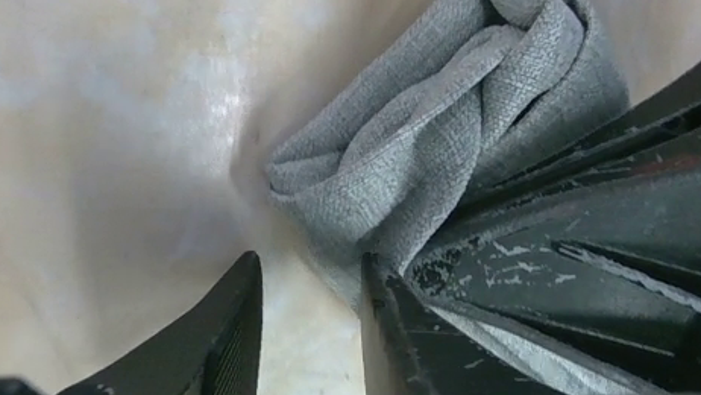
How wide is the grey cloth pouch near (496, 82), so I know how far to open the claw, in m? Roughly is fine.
0.04
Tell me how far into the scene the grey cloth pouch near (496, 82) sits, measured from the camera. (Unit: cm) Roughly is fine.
14
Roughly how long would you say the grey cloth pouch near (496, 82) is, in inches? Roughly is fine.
3
